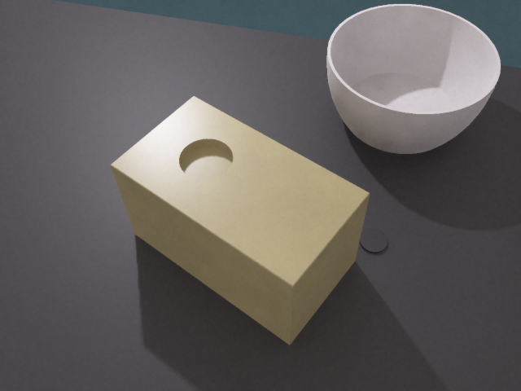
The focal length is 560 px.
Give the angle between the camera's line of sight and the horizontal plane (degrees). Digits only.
53

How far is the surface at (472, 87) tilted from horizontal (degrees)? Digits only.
71

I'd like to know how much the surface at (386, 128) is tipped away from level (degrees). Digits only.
81

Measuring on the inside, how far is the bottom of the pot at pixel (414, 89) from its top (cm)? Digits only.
6

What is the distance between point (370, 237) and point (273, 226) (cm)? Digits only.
11

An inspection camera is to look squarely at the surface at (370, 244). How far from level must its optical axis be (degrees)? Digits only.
90

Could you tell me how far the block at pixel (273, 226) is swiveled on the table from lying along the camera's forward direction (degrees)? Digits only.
51

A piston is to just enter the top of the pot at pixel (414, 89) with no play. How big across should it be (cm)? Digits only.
13

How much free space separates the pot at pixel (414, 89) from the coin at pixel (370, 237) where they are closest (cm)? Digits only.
7

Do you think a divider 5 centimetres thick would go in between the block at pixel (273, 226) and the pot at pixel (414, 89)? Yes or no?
Yes.

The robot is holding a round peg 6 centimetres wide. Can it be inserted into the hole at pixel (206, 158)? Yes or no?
No.

